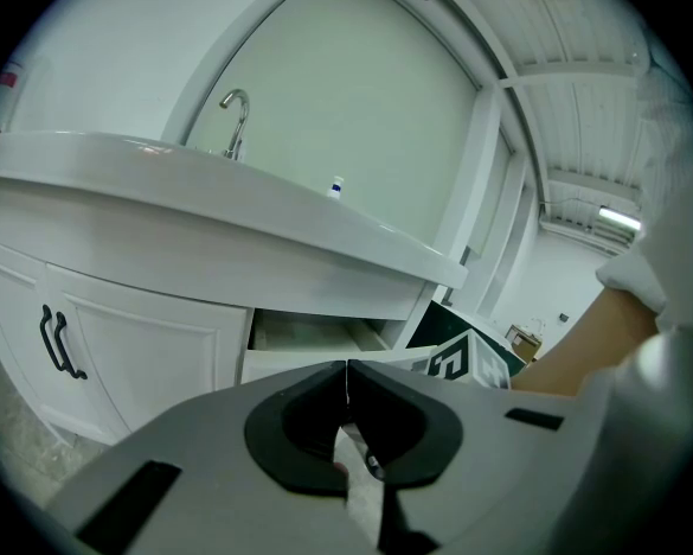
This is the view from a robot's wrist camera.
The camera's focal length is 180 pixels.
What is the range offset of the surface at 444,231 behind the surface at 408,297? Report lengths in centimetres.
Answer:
My estimate is 91.6 centimeters.
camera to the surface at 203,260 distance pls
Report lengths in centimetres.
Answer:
The surface at 203,260 sits about 15.4 centimeters away.
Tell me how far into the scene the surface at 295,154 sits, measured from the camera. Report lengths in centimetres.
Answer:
Estimated at 66.7 centimeters.
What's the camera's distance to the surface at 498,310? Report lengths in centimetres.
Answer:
234.2 centimeters.
